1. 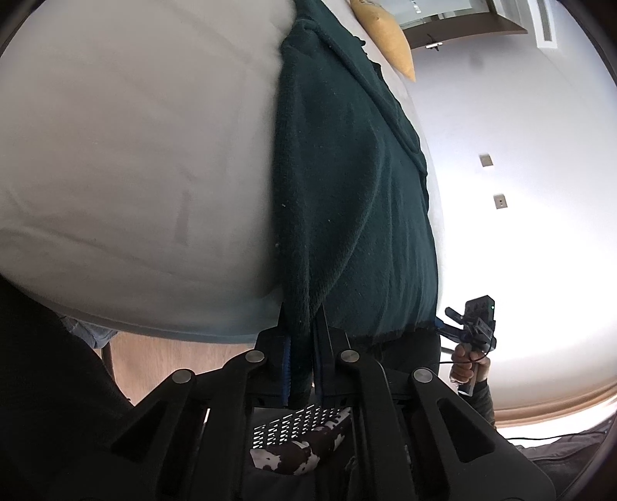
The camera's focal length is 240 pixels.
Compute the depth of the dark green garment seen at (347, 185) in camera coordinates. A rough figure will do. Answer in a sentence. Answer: The camera is 17 centimetres from the dark green garment seen at (347, 185).
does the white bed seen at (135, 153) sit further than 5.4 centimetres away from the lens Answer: yes
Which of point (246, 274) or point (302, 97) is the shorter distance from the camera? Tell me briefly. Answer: Going with point (246, 274).
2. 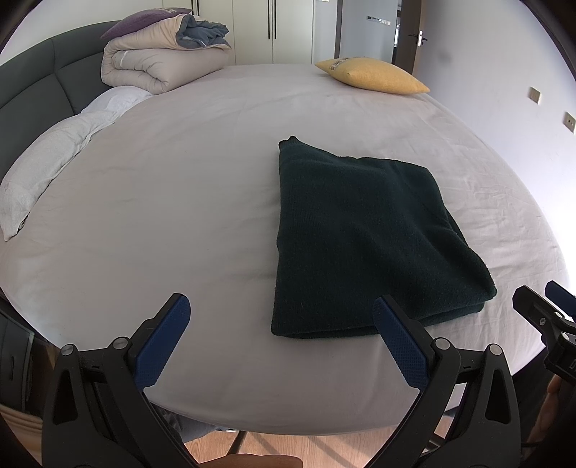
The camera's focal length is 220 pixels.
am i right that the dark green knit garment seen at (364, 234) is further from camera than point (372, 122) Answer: no
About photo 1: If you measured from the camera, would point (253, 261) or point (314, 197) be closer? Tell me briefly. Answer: Should be point (253, 261).
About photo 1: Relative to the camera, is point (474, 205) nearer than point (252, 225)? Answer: no
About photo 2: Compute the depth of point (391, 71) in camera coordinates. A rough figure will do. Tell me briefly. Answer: 69 centimetres or so.
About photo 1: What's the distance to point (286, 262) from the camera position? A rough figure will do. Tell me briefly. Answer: 12 centimetres or so.
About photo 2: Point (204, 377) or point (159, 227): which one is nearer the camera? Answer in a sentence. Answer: The nearer one is point (204, 377).
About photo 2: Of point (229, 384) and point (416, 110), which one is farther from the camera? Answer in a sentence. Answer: Point (416, 110) sits farther back.
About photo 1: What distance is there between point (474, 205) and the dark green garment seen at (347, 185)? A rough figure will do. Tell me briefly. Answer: About 178 centimetres.
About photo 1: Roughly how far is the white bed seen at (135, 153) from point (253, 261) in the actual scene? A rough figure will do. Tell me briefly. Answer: 8 centimetres
